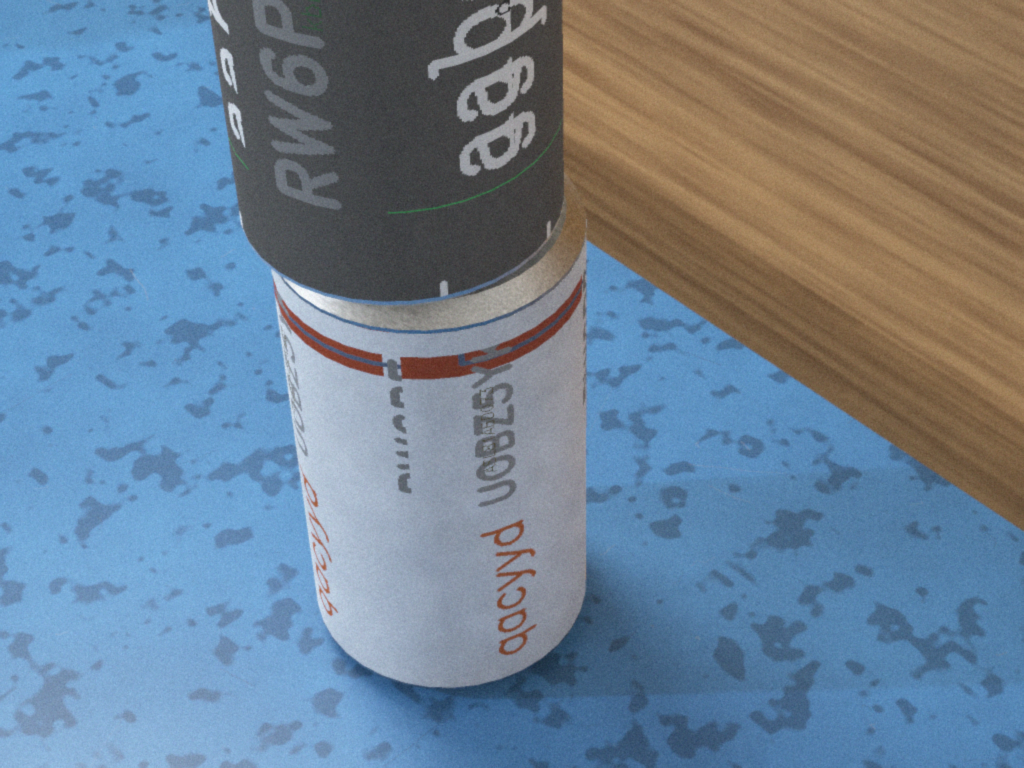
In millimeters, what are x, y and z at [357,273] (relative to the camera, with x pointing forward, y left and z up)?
(383, 29, 21)

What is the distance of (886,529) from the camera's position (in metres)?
0.512

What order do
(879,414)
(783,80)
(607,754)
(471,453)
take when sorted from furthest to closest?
1. (879,414)
2. (783,80)
3. (607,754)
4. (471,453)

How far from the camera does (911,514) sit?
0.515 metres

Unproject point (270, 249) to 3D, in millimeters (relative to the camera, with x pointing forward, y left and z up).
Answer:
(392, 47, 26)

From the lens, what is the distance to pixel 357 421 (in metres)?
0.417

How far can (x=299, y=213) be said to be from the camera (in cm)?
37.8

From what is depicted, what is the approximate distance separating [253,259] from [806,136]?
16.6cm

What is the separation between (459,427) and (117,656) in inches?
4.97

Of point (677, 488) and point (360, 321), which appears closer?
point (360, 321)

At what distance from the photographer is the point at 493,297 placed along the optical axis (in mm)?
397

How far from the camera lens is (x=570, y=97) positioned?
26.27 inches

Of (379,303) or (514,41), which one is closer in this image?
(514,41)

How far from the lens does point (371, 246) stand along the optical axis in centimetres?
37.8

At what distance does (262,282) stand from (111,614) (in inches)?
4.99

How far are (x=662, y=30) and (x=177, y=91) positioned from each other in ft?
0.527

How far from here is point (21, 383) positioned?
21.98 inches

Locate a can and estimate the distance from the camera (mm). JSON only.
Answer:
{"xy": [447, 467], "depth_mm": 421}
